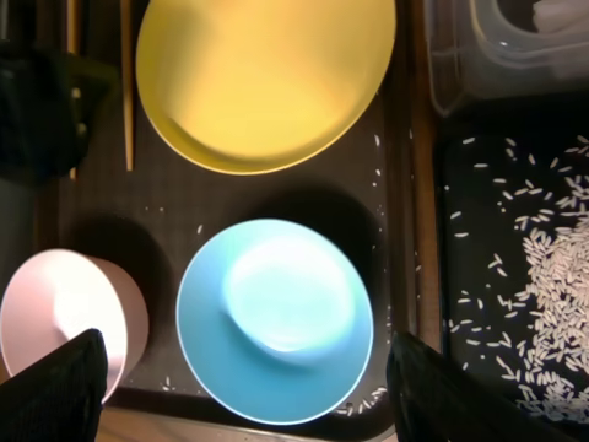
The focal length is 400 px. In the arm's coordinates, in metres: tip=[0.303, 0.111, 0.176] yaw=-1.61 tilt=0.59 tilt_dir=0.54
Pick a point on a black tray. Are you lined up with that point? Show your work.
Black tray: pixel (544, 122)
Where the gripper would land: (336, 288)
Offset right in the image ≈ 0.120 m
Offset up in the image ≈ 0.101 m
Image right, in the arm's axes = (cos(yaw), sin(yaw)) = (cos(-1.61), sin(-1.61)) = (-0.039, -0.999)
Image up, in the arm's axes = (-sin(yaw), cos(yaw)) = (0.999, -0.039)
Move = offset right · image right + offset up · image up = 0.120 · (-0.039, -0.999) + 0.101 · (0.999, -0.039) = (0.096, -0.124) m
Target = tip + move = (0.303, 0.111) + (0.096, -0.124) = (0.399, -0.013) m
Length of the move = √(0.096² + (-0.124)²) = 0.157 m
Lined up (within 0.02 m)? 0.157 ≥ 0.02, so no
